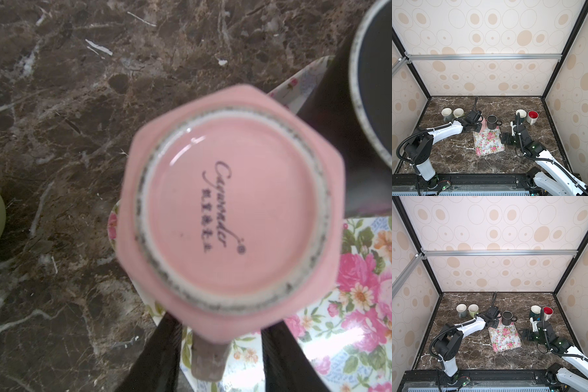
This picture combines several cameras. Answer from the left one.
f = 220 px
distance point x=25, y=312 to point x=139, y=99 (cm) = 17.3
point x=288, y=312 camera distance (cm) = 5.1
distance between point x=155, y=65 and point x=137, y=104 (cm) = 3.5
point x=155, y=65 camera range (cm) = 18.5
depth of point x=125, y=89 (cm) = 18.6
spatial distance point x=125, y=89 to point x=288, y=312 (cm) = 19.0
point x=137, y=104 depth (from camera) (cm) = 18.4
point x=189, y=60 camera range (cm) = 18.2
